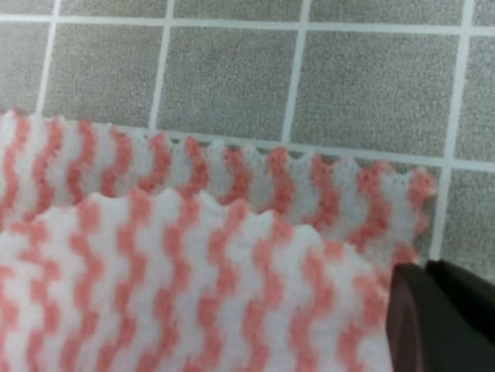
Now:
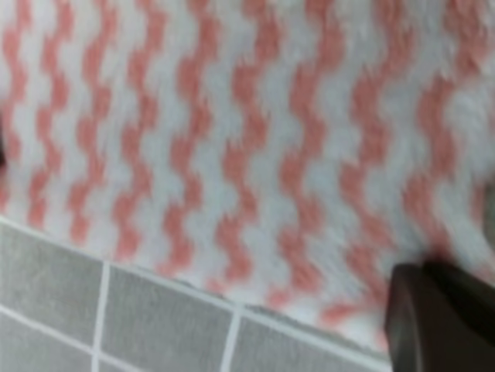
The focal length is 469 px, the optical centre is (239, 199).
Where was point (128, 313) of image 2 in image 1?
out of view
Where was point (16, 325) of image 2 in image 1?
out of view
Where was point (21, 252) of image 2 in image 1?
out of view
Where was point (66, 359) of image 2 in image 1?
out of view
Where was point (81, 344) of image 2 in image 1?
out of view
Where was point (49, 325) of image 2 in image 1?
out of view
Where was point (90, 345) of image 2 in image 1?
out of view
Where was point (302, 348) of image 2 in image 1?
out of view
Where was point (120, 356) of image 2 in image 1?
out of view
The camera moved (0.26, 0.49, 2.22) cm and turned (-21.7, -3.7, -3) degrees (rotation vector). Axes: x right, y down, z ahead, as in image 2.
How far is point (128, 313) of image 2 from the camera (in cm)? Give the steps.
In image 1: out of view, so can't triangulate
Estimated depth ≈ 16.8 cm
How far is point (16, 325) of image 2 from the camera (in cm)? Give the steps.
In image 1: out of view, so can't triangulate
Estimated depth ≈ 19.1 cm
